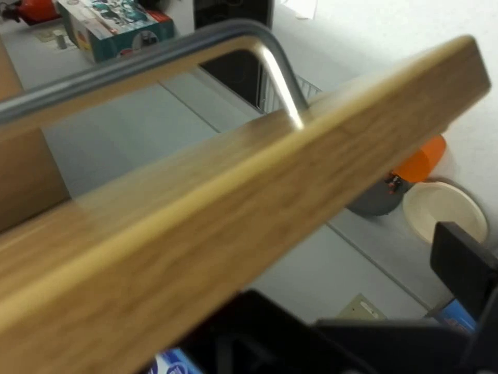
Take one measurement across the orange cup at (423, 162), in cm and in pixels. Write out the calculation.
Real size ≈ 9.8 cm
Edge pixels: (404, 179), (446, 144)
Size in pixels = √((446 - 404)² + (179 - 144)²) = 55 px
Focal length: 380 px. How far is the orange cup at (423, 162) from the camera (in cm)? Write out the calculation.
Depth = focal length × real size / size in pixels = 380 × 9.8 / 55 = 67.7 cm
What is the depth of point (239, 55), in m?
1.003
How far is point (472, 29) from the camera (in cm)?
55.9
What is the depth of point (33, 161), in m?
0.413
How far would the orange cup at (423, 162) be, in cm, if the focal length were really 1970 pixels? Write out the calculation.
Depth = focal length × real size / size in pixels = 1970 × 9.8 / 55 = 351.0 cm
